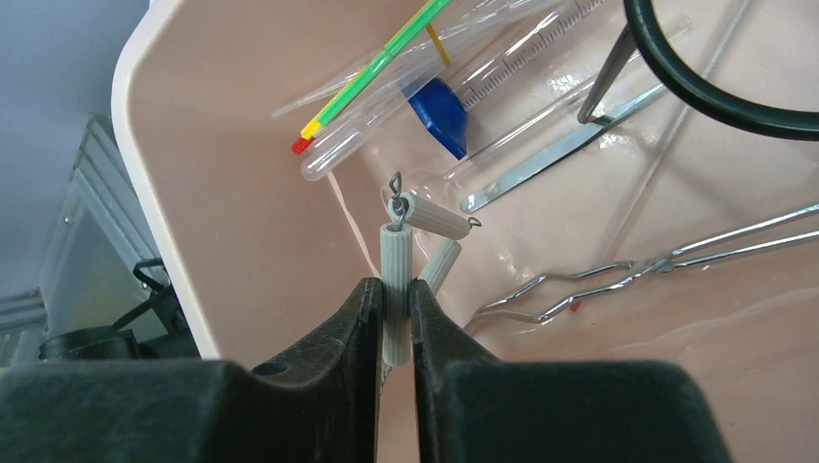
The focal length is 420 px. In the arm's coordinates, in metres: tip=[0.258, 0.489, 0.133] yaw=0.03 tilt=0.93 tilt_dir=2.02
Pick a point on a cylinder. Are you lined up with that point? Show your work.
Cylinder: at (396, 238)
Going straight down, the gripper lands at: (493, 257)
Gap right in the image: about 0.009 m (measured in the arm's xy plane; from this camera angle, the point appears left of the landing spot)
Gap up in the image: about 0.019 m
Image right, in the arm's axes = (cos(yaw), sin(yaw)) = (cos(0.03), sin(0.03)) = (1.000, 0.030)
Image up, in the arm's axes = (-sin(yaw), cos(yaw)) = (-0.030, 1.000)
Move = gap right * image right + gap up * image up = 0.009 * (1.000, 0.030) + 0.019 * (-0.030, 1.000) = (0.008, 0.019) m
Target = tip + move = (0.258, 0.489) + (0.008, 0.019) = (0.266, 0.508) m
Distance to move = sqrt(0.008^2 + 0.019^2) = 0.021 m
Lined up (within 0.02 m)? 0.021 >= 0.02, so no
